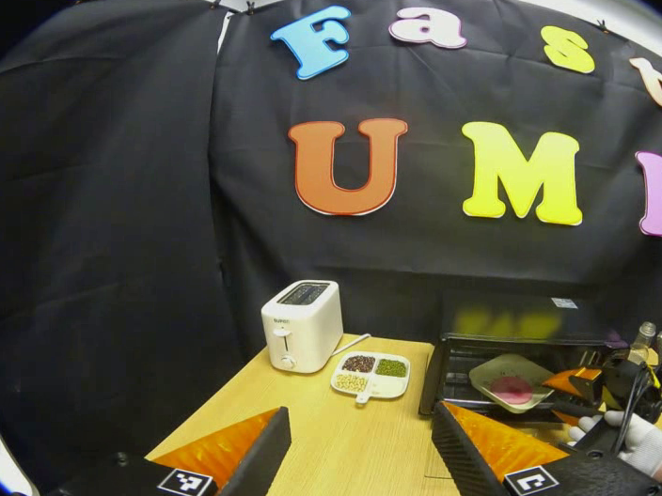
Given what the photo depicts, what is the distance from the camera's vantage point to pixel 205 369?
0.785 metres

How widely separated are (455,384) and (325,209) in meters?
0.575

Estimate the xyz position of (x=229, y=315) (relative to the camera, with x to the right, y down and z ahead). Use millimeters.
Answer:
(-315, 225, 866)

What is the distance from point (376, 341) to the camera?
0.726 m

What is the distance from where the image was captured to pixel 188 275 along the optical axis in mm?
743

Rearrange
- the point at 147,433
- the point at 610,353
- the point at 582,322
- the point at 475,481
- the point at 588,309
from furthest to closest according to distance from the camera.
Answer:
1. the point at 147,433
2. the point at 588,309
3. the point at 582,322
4. the point at 610,353
5. the point at 475,481

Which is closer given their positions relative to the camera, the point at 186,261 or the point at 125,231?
the point at 125,231

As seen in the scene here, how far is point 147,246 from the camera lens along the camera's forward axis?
638 mm

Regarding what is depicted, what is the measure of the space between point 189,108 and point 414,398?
3.133 ft

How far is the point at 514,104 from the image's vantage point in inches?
24.68

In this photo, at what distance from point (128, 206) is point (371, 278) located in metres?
0.654

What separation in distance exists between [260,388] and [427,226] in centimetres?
58.2

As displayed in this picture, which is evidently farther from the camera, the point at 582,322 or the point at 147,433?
the point at 147,433

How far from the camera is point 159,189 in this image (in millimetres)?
651

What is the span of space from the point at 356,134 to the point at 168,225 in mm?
555

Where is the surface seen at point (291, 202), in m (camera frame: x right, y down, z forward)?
(-0.108, -0.143, 0.810)

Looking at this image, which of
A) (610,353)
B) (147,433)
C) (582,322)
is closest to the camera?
(610,353)

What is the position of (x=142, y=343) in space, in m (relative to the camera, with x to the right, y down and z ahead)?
(-0.493, 0.253, 0.624)

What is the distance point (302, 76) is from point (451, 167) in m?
0.531

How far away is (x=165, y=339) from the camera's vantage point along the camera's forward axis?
0.680 meters

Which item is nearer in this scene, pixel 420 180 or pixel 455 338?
pixel 455 338

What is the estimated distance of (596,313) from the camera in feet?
1.282

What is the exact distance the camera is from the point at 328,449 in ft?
1.207
